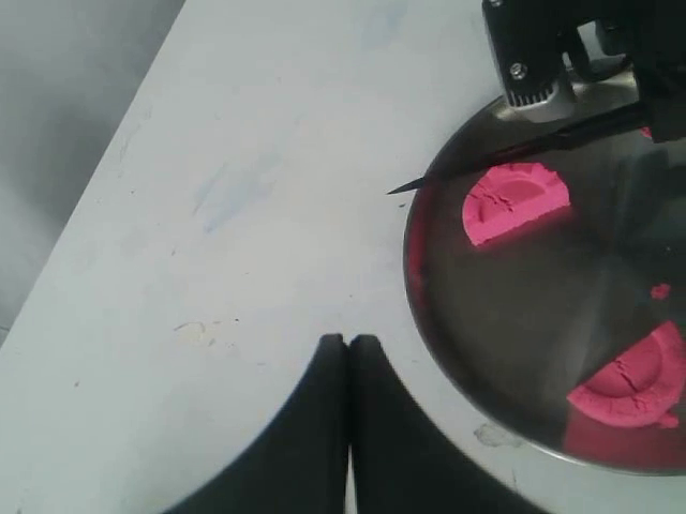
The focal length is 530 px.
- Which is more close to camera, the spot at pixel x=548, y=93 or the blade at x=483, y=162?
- The spot at pixel x=548, y=93.
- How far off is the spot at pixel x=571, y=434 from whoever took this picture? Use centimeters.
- 28.5 centimeters.
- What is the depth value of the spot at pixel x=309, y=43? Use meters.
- 0.531 meters.
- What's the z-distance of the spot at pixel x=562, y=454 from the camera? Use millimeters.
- 279 millimeters.
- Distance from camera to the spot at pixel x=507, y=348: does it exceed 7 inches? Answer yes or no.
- Yes.
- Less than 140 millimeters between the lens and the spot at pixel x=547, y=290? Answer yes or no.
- No.
